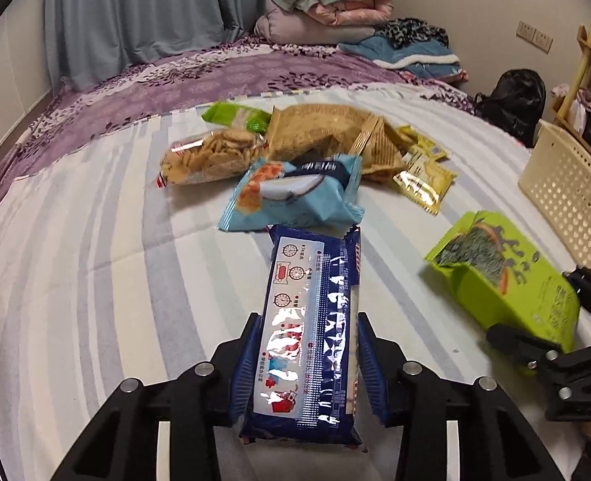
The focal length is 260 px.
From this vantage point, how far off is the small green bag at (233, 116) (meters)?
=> 0.236 meters or so.
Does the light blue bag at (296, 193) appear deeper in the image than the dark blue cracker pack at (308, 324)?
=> Yes.
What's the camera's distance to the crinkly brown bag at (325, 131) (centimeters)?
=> I'd say 20.1 centimeters.
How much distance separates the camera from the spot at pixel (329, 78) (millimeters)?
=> Close to 701 millimeters.
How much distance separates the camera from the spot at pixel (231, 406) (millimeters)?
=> That's 63 millimeters.
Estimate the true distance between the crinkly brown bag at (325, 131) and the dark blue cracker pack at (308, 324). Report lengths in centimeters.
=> About 15.8 centimeters apart.
